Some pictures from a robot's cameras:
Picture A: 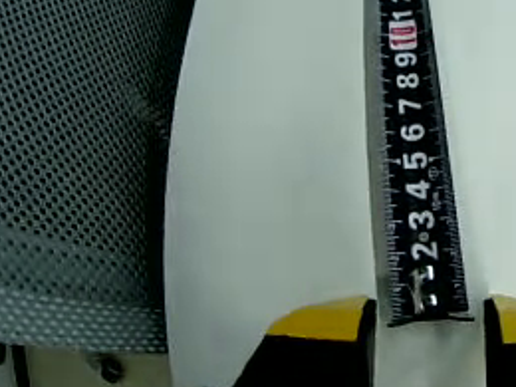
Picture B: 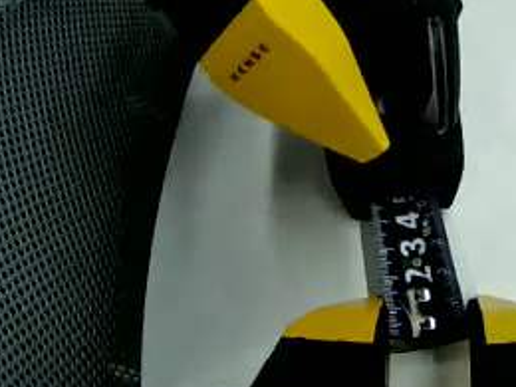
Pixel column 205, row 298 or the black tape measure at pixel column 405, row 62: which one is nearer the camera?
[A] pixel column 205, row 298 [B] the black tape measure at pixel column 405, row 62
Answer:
B
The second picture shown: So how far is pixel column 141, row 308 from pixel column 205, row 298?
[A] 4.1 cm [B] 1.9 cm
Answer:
A
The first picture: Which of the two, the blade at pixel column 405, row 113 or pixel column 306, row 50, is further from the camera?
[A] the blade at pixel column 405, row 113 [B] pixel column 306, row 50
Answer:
B
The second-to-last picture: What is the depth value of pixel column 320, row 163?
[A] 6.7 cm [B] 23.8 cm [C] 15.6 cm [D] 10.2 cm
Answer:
C
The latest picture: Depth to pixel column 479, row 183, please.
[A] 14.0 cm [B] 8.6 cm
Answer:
A
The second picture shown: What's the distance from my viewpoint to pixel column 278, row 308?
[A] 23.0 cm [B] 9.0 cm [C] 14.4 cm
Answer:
C
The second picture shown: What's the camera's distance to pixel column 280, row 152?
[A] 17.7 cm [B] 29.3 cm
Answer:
A
